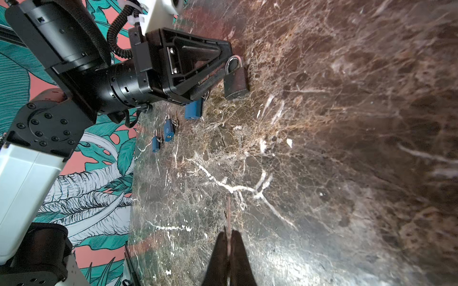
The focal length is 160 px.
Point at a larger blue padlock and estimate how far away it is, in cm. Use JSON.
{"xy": [169, 128], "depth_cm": 36.4}
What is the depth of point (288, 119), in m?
0.15
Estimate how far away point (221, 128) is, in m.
0.23
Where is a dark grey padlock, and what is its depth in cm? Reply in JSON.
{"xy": [236, 79], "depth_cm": 19.6}
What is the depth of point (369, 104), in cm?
10.7
